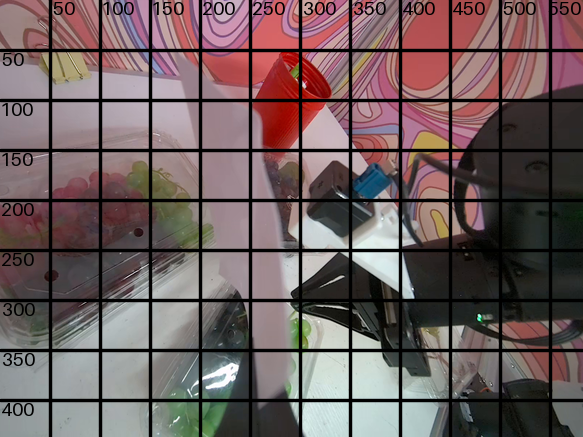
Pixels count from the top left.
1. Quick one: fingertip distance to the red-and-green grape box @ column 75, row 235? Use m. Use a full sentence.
The distance from the fingertips to the red-and-green grape box @ column 75, row 235 is 0.208 metres.
